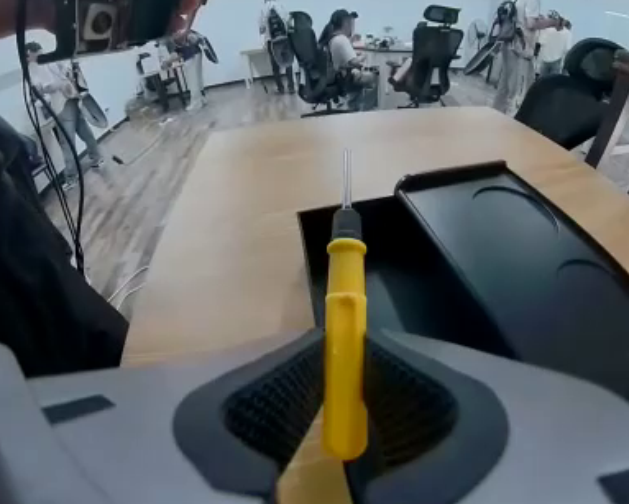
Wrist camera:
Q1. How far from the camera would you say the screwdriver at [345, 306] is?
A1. 11 cm

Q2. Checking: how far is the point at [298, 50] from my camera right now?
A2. 173 cm

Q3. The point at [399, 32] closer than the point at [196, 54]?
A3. No

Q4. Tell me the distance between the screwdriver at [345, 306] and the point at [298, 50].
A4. 240 cm

